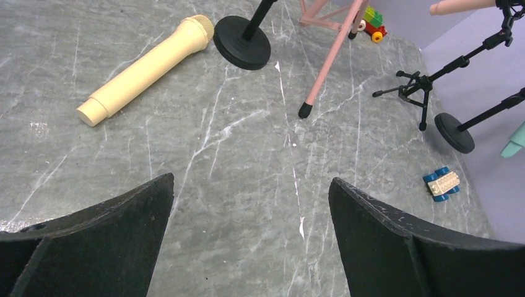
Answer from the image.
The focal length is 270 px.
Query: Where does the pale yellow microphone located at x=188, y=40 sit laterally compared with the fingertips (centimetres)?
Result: left: 10.2 centimetres
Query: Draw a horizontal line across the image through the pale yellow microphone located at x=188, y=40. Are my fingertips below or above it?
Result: below
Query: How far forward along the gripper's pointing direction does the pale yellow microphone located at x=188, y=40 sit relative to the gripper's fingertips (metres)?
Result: 0.282 metres
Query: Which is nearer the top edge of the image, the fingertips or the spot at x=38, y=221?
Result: the fingertips
